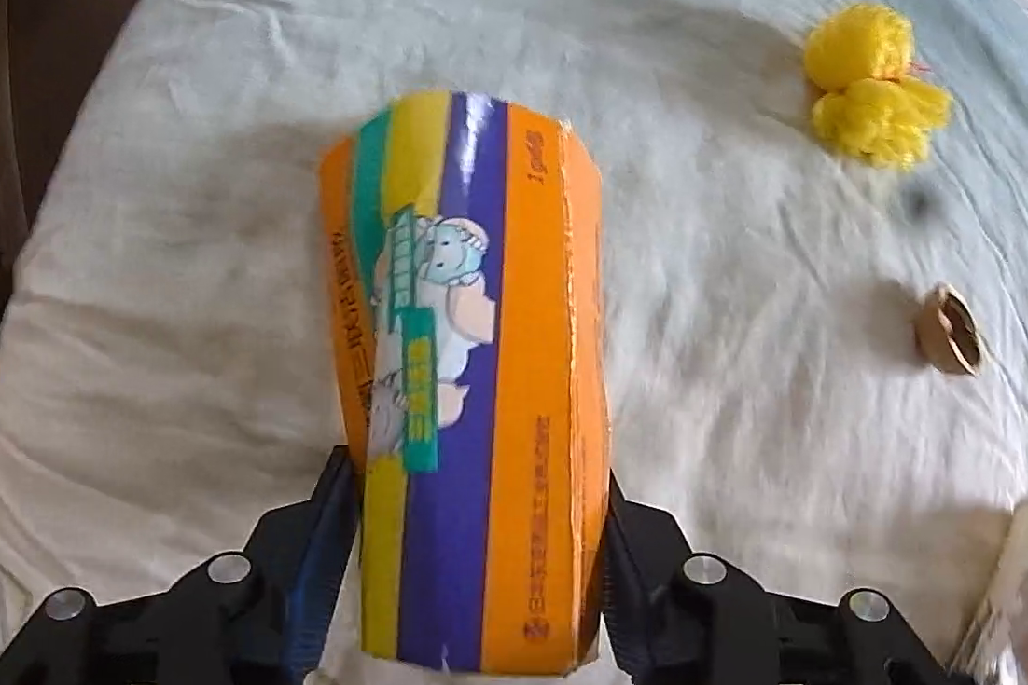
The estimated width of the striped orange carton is 4.9 cm.
